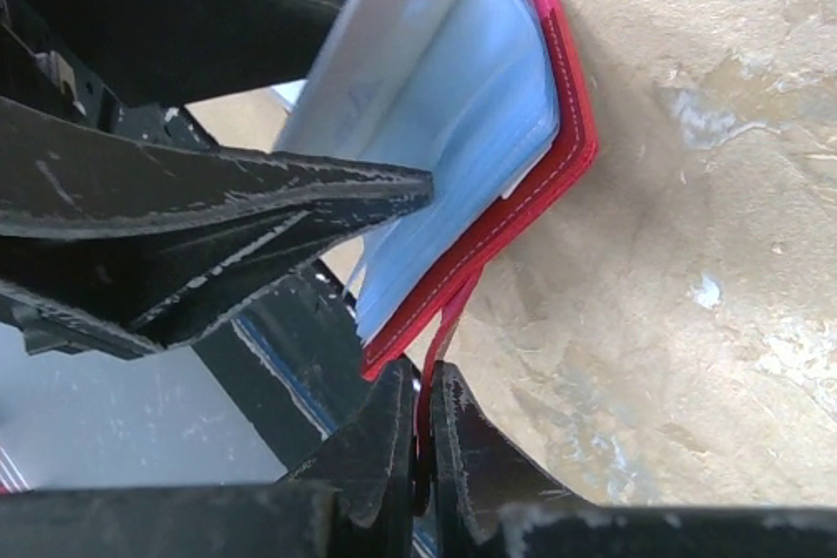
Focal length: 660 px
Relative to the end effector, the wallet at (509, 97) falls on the right.
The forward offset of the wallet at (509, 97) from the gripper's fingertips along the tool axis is 2.2 inches.
